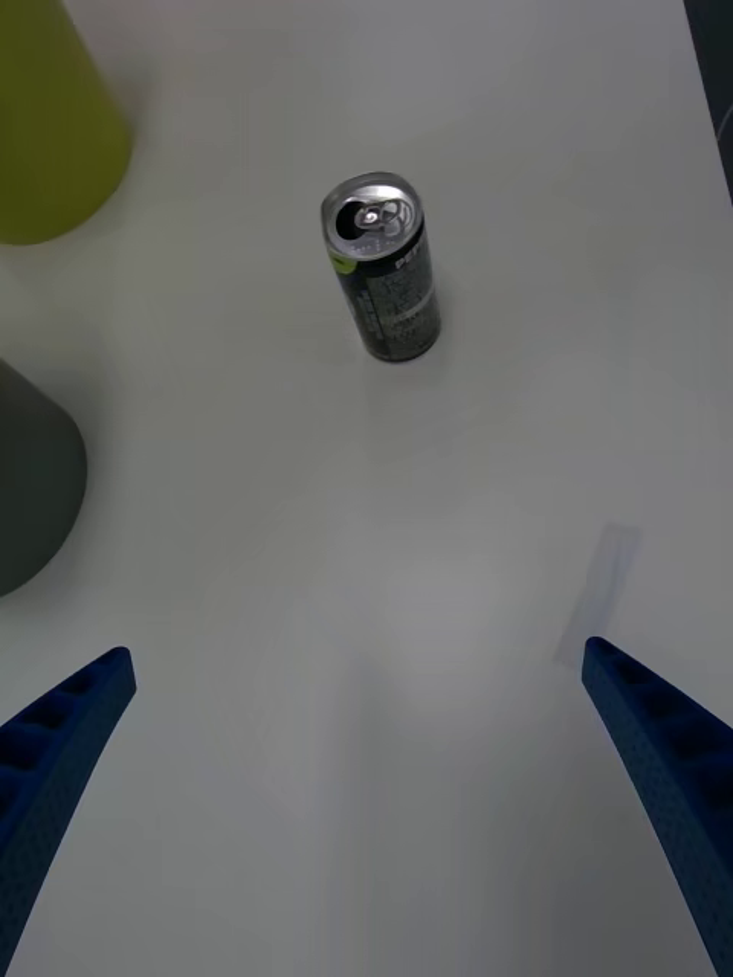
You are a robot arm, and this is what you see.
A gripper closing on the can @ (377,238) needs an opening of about 0.048 meters.
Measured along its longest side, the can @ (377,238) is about 0.109 meters.
